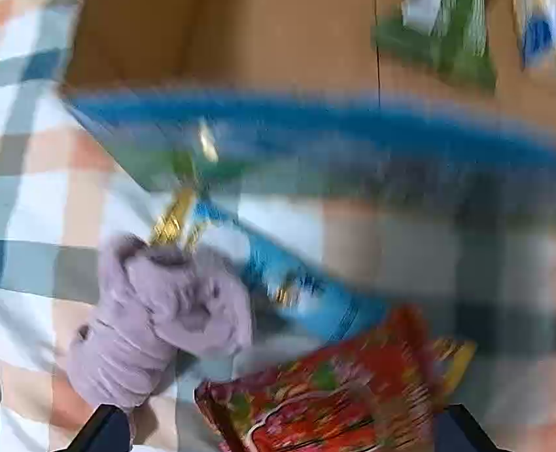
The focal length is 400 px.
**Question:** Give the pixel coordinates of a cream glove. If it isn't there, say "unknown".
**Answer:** unknown

**Question:** Locate the red snack packet and estimate the distance from the camera (cm). If it isn't there, say "unknown".
**Answer:** column 327, row 417, 17 cm

**Question:** Where in the image do you see a blue packet, and how far from the camera (in cm)? If it isn't there, say "unknown".
**Answer:** column 308, row 286, 19 cm

**Question:** Need depth of the spot at column 379, row 233 from the camera. Round it.
**Answer:** approximately 21 cm

